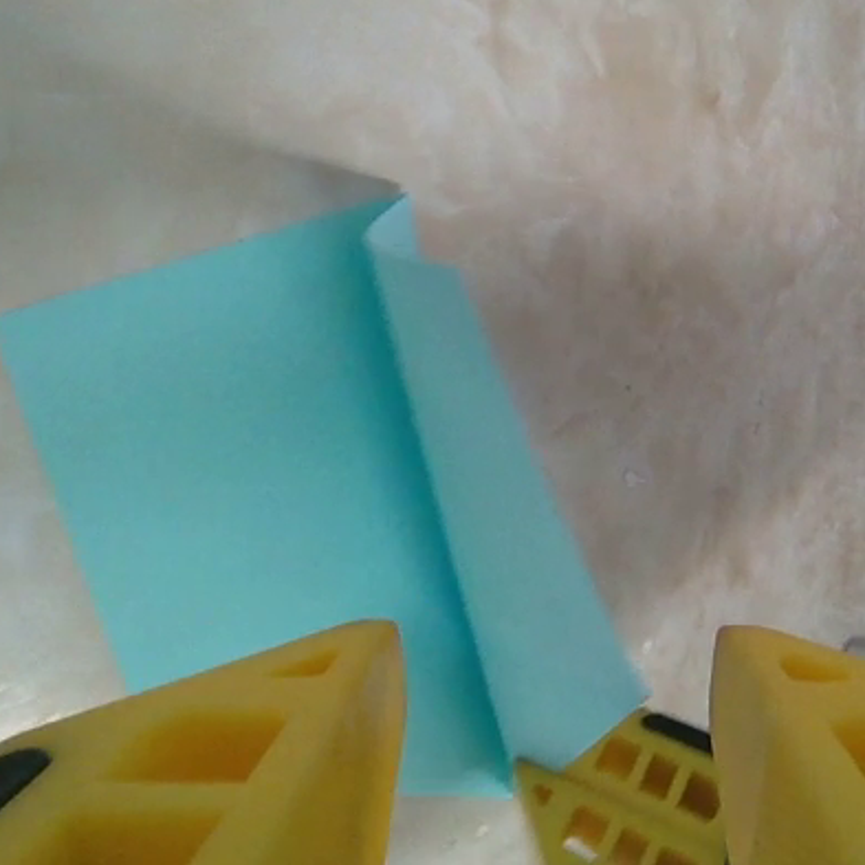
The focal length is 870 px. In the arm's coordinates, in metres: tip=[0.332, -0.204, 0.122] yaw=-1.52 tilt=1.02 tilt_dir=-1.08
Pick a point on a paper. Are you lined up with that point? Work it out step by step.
Paper: pixel (236, 430)
Where the gripper would land if lowered vertically: (61, 510)
Offset right in the image ≈ 0.036 m
Offset up in the image ≈ 0.009 m
Image right, in the arm's axes = (cos(yaw), sin(yaw)) = (cos(-1.52), sin(-1.52)) = (0.051, -0.999)
Image up, in the arm's axes = (-sin(yaw), cos(yaw)) = (0.999, 0.051)
Move = offset right × image right + offset up × image up = 0.036 × (0.051, -0.999) + 0.009 × (0.999, 0.051) = (0.011, -0.036) m
Target = tip + move = (0.332, -0.204) + (0.011, -0.036) = (0.343, -0.240) m
Distance to move = √(0.011² + (-0.036)²) = 0.038 m
Lined up (within 0.02 m)? 0.038 ≥ 0.02, so no
